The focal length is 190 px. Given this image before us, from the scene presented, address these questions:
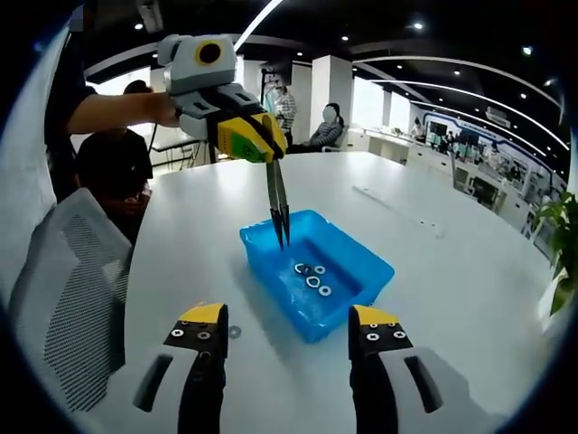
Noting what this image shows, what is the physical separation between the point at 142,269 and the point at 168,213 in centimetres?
18.3

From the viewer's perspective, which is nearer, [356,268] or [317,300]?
[317,300]

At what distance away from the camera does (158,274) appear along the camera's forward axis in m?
0.227

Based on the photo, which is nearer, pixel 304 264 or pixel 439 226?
pixel 304 264

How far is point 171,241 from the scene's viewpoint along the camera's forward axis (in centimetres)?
29.4

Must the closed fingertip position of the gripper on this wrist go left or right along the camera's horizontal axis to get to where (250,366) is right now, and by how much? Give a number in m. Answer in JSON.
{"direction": "left", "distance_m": 0.042}

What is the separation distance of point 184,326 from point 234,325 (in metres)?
0.123

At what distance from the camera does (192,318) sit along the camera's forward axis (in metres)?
0.081

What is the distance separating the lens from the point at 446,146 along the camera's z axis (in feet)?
10.885

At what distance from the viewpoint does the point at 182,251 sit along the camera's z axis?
0.276 m

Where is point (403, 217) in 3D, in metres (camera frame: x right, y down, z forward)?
(0.269, -0.009, 0.401)

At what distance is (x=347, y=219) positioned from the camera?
0.383 metres

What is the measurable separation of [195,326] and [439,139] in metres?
5.570

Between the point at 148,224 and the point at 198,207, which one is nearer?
the point at 148,224

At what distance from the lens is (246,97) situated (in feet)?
0.522

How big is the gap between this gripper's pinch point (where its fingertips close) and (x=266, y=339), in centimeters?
7.9

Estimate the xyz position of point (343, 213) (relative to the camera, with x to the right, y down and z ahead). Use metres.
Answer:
(0.115, -0.016, 0.403)

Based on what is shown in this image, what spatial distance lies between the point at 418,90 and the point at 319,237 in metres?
6.771

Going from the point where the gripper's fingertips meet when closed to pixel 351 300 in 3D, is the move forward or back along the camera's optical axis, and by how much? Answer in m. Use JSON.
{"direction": "forward", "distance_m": 0.031}

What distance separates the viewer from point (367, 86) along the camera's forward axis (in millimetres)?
4006

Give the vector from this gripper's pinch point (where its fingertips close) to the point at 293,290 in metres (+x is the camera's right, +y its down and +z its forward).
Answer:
(-0.001, 0.024, 0.100)

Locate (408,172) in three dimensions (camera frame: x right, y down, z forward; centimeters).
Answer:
(59.1, -24.5, 80.4)

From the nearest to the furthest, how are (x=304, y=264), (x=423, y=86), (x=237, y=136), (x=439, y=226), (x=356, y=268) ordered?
(x=237, y=136) → (x=356, y=268) → (x=304, y=264) → (x=439, y=226) → (x=423, y=86)

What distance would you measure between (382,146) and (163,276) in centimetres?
359.9

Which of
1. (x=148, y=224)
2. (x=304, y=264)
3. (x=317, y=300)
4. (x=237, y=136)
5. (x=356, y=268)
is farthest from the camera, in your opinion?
(x=148, y=224)

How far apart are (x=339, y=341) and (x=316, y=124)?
460.6 cm

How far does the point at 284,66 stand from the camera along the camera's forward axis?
1.435 metres
